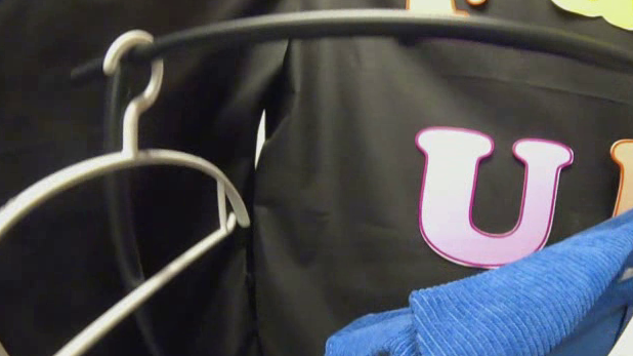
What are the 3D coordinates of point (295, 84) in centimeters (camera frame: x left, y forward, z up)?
(5.3, 67.7, 22.5)

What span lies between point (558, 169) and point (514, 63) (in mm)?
254

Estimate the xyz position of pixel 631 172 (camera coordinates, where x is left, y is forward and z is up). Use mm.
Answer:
(-553, 385, 37)

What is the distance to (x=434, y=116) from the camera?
1.981 feet

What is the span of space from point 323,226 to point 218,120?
326mm

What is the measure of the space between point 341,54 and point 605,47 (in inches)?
24.27

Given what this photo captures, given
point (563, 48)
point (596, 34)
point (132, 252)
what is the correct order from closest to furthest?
1. point (563, 48)
2. point (132, 252)
3. point (596, 34)

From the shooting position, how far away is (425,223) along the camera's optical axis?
60.7cm

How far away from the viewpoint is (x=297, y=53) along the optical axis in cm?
68.6

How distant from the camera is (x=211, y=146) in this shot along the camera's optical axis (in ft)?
1.851

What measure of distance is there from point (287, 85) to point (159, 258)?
458 millimetres

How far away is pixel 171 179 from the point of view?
506 millimetres

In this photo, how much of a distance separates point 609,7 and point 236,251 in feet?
3.333

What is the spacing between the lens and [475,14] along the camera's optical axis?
55.4cm

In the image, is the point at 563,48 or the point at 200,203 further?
the point at 200,203

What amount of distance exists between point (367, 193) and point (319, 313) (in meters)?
0.340

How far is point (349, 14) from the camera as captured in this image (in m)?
0.143

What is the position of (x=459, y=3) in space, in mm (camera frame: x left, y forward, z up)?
(-271, 569, 444)

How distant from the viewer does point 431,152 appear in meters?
0.602

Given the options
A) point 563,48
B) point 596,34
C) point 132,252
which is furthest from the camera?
point 596,34

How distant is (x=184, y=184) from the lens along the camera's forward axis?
534 millimetres

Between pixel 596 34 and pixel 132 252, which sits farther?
pixel 596 34

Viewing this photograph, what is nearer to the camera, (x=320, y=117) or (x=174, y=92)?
(x=174, y=92)
